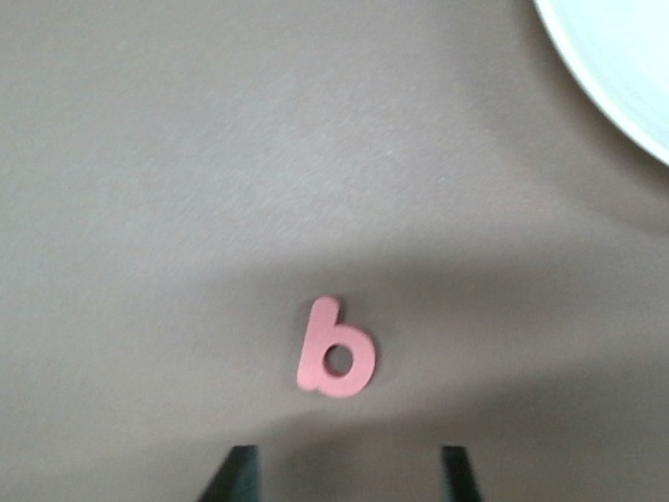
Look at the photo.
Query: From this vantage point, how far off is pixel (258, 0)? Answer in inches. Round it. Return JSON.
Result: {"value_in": 7}
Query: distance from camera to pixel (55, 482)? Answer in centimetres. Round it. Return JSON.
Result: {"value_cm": 20}
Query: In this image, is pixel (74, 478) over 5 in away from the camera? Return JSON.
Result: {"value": true}
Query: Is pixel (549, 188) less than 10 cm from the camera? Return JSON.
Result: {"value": false}
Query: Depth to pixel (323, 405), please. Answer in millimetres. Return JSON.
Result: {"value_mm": 195}
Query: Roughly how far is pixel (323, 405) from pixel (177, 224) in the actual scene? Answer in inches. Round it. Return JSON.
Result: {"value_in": 3}
